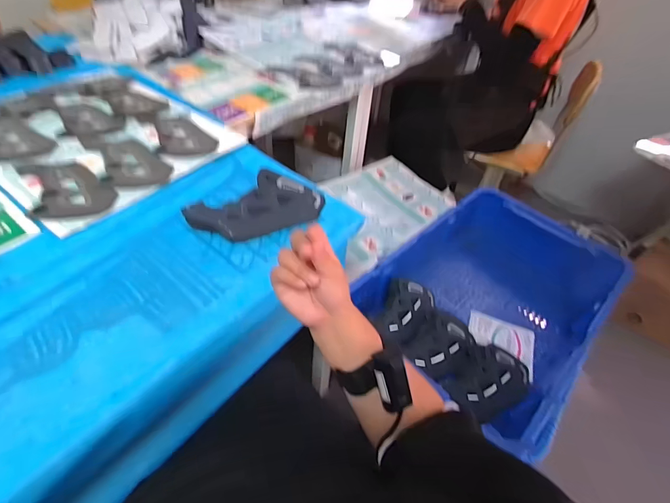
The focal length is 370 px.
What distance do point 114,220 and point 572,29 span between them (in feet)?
4.781

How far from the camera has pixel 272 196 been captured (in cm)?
62.2

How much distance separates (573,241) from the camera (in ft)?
3.216

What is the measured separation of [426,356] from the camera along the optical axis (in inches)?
31.95

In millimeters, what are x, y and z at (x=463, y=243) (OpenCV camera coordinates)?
(456, -26, 1300)

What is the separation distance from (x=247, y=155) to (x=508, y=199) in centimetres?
79.4

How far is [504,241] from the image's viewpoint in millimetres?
1175

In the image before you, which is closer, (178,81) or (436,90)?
(178,81)

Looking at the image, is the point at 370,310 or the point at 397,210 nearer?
the point at 370,310

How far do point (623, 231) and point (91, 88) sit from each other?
250.9cm

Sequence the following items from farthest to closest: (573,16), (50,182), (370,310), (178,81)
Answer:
(573,16) → (178,81) → (370,310) → (50,182)

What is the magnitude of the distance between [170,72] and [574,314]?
1296mm

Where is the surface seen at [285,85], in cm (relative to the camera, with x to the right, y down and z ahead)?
(-13.5, -44.8, 99.1)

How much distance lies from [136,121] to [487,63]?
1342 millimetres

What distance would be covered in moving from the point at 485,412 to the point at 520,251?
56.7 centimetres

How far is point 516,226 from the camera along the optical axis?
1.119 m

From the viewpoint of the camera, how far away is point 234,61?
109.3 cm

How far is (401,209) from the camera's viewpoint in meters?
1.258

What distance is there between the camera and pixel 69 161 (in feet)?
2.246

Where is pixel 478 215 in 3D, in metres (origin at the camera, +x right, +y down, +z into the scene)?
(0.476, -0.118, 1.213)

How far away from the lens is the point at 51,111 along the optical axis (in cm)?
80.5

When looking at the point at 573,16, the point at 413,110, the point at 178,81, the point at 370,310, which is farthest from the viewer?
the point at 413,110

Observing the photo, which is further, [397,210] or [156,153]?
[397,210]
